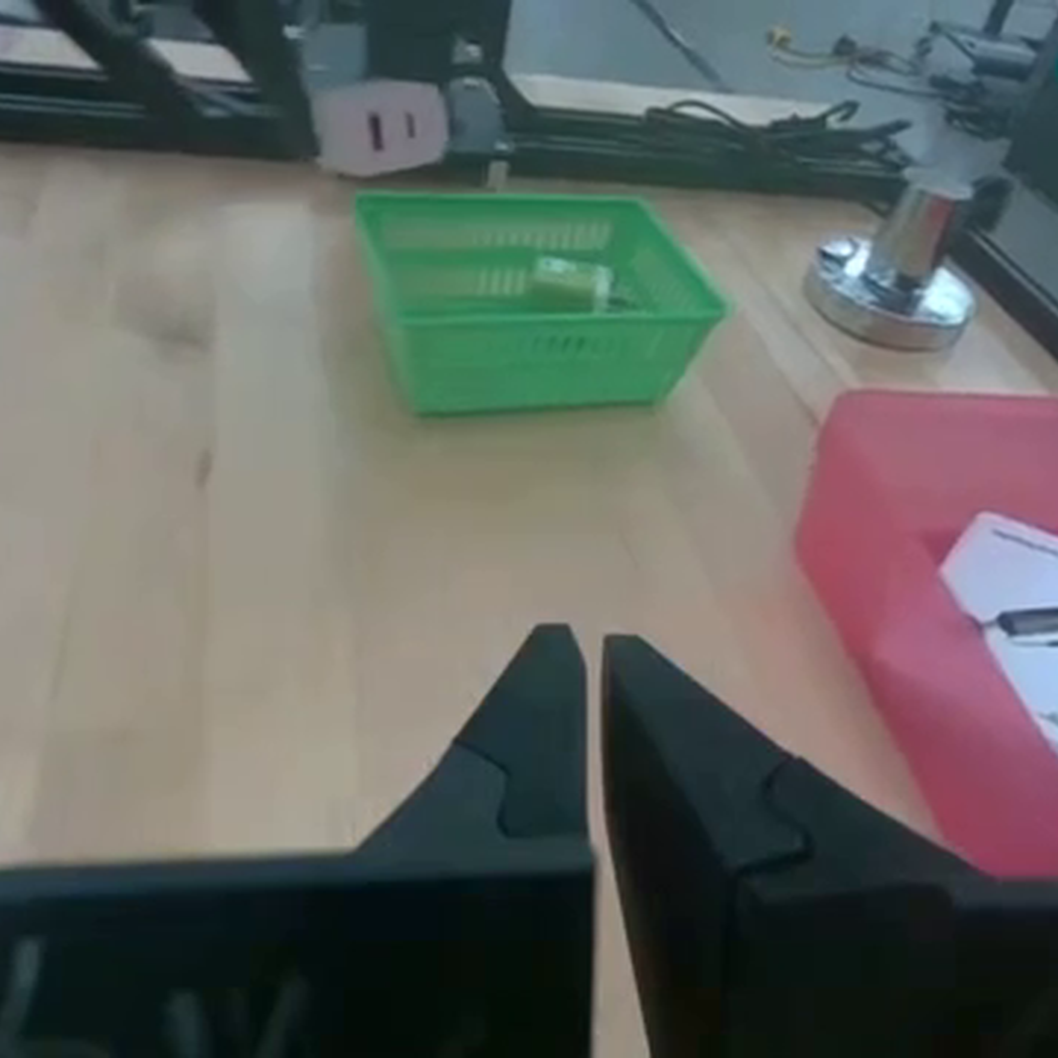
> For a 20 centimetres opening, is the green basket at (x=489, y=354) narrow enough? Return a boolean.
true
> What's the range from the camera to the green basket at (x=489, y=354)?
roughly 15.8 inches
